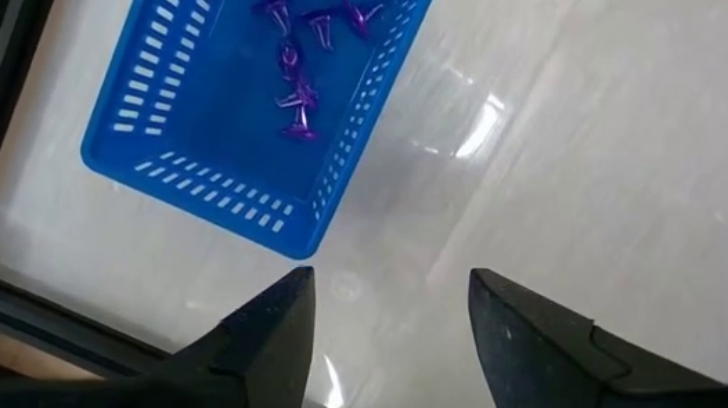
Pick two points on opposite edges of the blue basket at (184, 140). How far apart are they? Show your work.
Actual size ≈ 11.2 cm
Edges: (133, 3), (380, 111)
Apparent size = √((380 − 133)² + (111 − 3)²) = 270 px
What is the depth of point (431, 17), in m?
0.241
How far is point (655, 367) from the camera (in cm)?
6.1
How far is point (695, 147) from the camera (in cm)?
25.2
